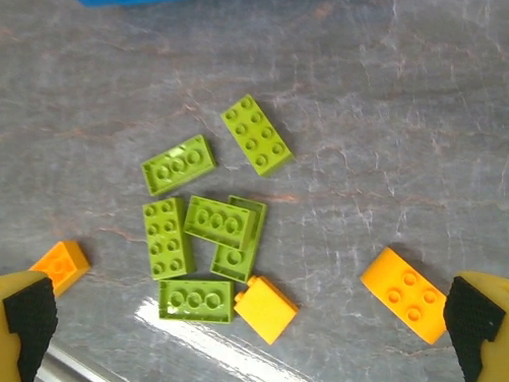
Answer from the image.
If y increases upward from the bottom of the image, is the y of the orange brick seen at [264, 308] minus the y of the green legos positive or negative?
Negative
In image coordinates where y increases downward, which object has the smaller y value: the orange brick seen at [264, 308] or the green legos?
The green legos
